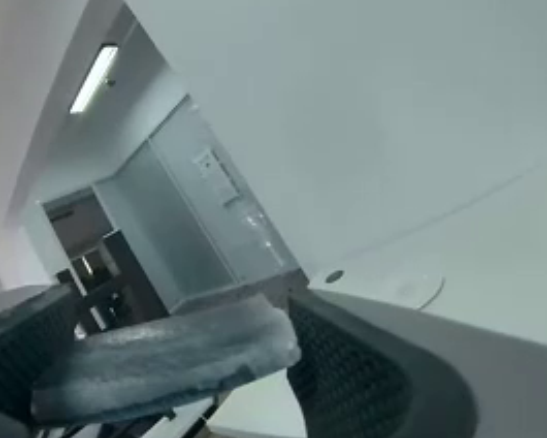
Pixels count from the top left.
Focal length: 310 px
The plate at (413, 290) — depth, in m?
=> 0.725 m
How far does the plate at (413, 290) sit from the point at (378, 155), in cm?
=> 38.7 cm
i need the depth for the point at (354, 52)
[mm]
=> 799 mm
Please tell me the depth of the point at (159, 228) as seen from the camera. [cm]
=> 472.5 cm
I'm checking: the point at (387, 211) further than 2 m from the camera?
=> no
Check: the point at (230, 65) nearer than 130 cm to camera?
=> yes
